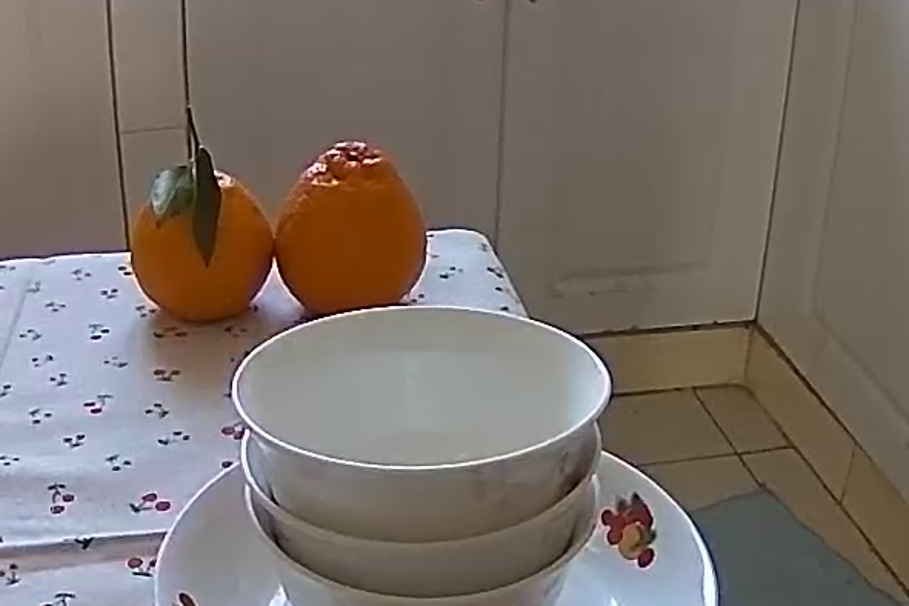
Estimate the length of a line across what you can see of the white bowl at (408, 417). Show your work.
Actual size: about 10.3 cm
Edges: (243, 423), (594, 423)
Apparent size = 594 - 243 = 351 px
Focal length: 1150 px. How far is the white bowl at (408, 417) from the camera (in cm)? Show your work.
Distance from the camera = focal length * actual size / apparent size = 1150 * 10.3 / 351 = 33.7 cm
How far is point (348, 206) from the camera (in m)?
0.57
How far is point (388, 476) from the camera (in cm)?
28.8
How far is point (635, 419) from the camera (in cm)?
156.1
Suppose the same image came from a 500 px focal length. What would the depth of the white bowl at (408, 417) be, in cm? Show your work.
Distance from the camera = focal length * actual size / apparent size = 500 * 10.3 / 351 = 14.7 cm
